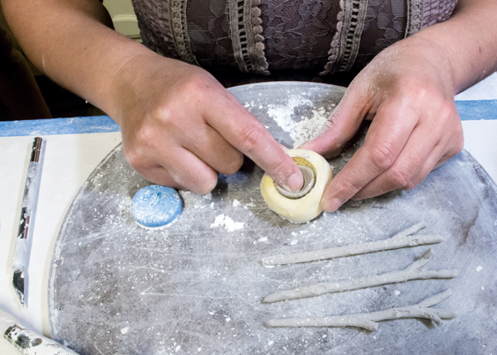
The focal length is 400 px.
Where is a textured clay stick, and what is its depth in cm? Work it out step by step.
Pixel: (364, 282)
Opposite edges: (262, 300), (456, 271)
Span in pixels = sqrt((456 - 262)^2 + (300 - 271)^2) = 196 px
True span: about 14.5 cm
Distance from the camera = focal length * true span / span in pixels = 400 * 14.5 / 196 = 29.6 cm
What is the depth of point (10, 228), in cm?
36.2
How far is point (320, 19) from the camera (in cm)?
34.1
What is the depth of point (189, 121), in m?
0.279
